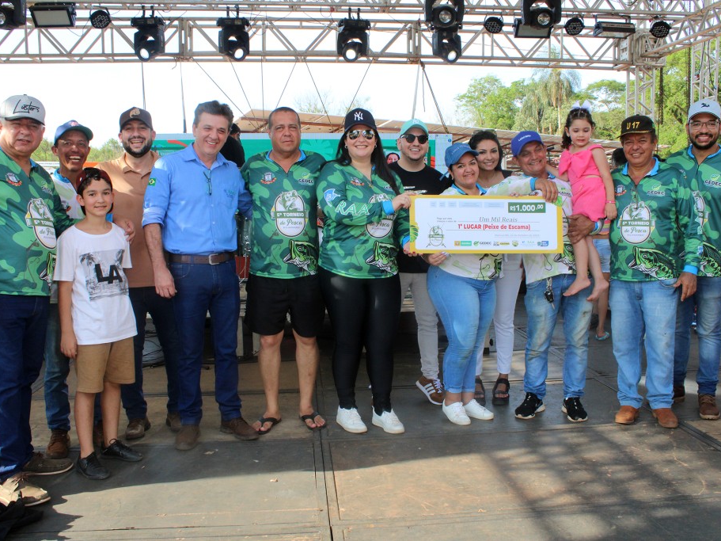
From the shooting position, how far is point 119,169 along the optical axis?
156 inches

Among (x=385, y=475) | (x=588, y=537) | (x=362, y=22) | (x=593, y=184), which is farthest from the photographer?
(x=362, y=22)

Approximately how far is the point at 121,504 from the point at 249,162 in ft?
7.01

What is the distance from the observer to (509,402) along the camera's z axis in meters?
4.55

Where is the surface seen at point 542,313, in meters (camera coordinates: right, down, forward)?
(1.22, 0.29, 4.11)

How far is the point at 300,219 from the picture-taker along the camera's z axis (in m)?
3.84

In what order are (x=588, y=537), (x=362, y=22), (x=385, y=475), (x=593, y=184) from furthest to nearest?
(x=362, y=22)
(x=593, y=184)
(x=385, y=475)
(x=588, y=537)

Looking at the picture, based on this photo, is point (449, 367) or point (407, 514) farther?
point (449, 367)

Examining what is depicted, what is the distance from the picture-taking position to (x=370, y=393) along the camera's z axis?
4926mm

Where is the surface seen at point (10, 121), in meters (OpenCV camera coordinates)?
(-1.81, -0.77, 3.15)

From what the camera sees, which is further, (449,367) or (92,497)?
(449,367)

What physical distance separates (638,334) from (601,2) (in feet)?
29.2

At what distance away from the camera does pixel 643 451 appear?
3.63 metres

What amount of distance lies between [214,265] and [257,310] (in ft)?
1.36

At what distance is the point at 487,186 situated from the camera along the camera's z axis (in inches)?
174

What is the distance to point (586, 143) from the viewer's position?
410 centimetres

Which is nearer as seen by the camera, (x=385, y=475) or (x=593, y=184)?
(x=385, y=475)

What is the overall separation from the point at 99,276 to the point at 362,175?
1661mm

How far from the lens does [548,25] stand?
1034 centimetres

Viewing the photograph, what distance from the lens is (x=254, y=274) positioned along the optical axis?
3.93 metres

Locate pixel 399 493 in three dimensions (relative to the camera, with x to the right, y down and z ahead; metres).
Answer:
(0.20, 1.15, 3.15)

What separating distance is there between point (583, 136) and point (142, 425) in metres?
3.47

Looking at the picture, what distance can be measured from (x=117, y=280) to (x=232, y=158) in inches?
58.4
